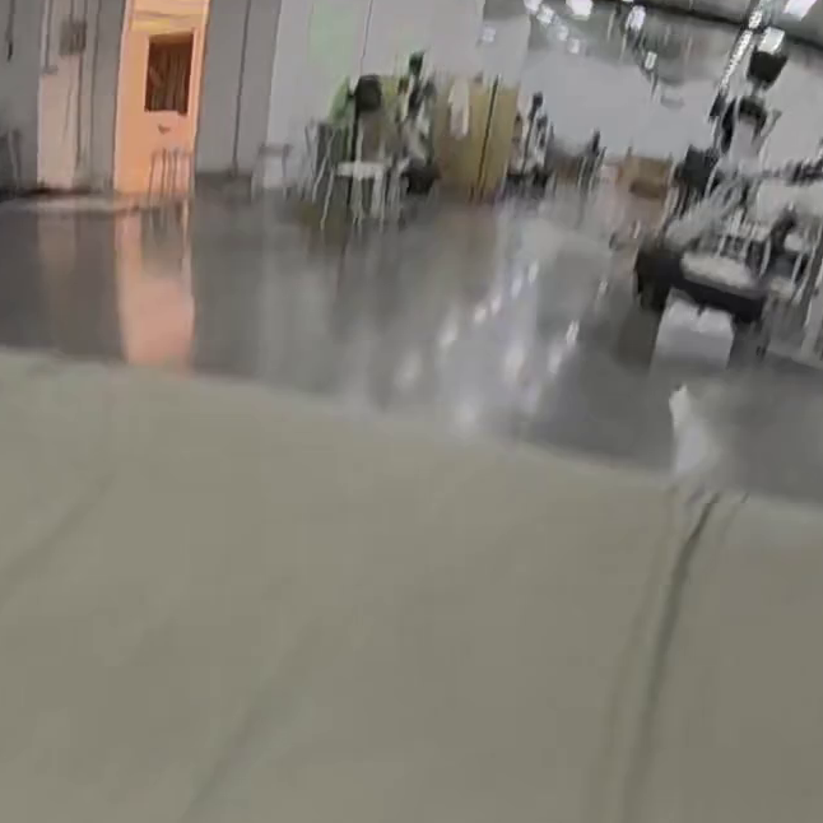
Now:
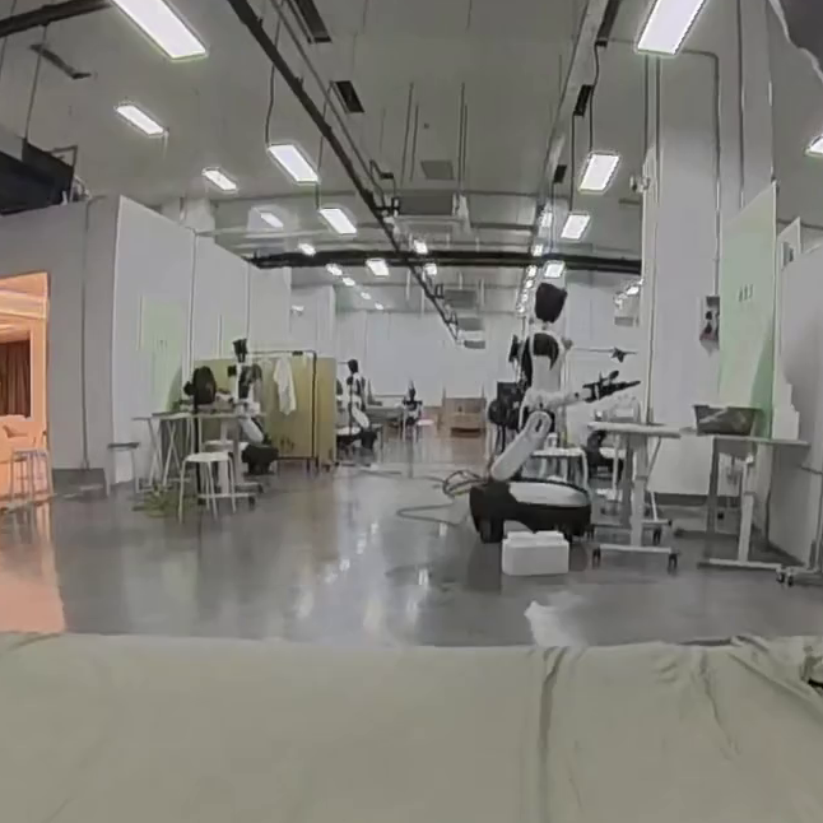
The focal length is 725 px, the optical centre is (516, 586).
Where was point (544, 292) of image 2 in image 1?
[758, 58]
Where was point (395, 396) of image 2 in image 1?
[577, 139]
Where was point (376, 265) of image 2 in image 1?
[578, 1]
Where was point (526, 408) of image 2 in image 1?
[718, 174]
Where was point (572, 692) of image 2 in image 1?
[716, 572]
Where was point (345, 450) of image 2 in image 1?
[514, 185]
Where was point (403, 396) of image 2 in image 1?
[585, 141]
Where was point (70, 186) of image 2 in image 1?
out of view
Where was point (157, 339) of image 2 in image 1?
[328, 45]
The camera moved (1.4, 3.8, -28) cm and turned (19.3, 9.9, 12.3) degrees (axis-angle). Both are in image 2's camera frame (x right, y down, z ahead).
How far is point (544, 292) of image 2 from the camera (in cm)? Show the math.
Same point in image 1: (758, 58)
Lens distortion: too large to triangulate
Depth ≈ 403.6 cm
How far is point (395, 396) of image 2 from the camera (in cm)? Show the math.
Same point in image 1: (577, 139)
Lens distortion: too large to triangulate
Depth ≈ 692.6 cm
